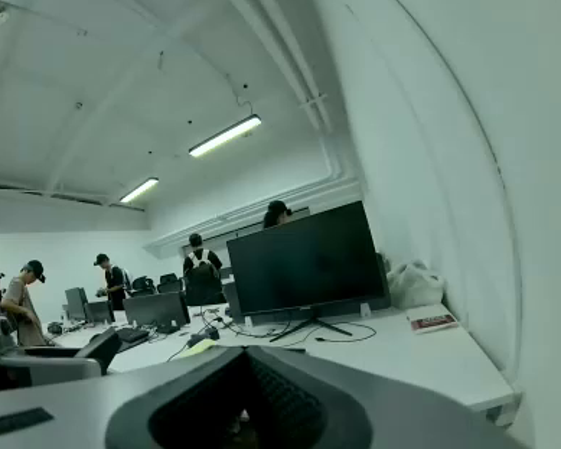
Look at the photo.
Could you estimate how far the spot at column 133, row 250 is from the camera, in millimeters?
around 4149 mm
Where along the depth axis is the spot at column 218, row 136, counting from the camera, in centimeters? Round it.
around 264 cm
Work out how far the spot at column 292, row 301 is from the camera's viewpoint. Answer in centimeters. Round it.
around 84 cm
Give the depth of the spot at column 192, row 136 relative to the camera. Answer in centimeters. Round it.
around 322 cm
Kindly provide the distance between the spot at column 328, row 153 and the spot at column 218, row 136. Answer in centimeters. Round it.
around 165 cm
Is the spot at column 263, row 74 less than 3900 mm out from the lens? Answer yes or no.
yes
